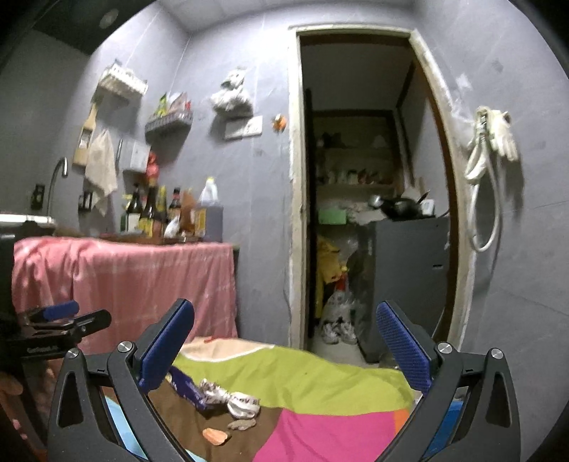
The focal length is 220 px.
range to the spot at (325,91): 166.7 cm
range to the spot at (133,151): 76.3 cm
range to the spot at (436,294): 98.5 cm
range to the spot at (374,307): 106.2 cm
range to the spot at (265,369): 37.6 cm
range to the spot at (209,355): 39.4 cm
